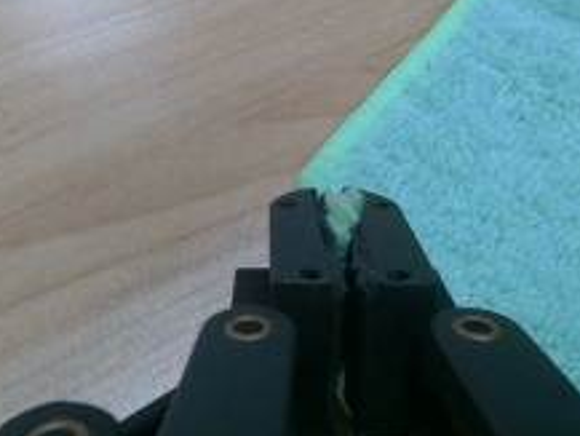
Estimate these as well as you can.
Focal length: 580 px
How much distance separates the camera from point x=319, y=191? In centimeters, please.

roughly 10.8 cm

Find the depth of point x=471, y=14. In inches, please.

roughly 5.8 in

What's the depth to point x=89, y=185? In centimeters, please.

roughly 12.0 cm

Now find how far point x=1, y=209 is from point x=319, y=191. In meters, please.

roughly 0.064 m

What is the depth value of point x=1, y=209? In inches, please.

roughly 4.6 in

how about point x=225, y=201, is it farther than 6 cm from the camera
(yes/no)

yes

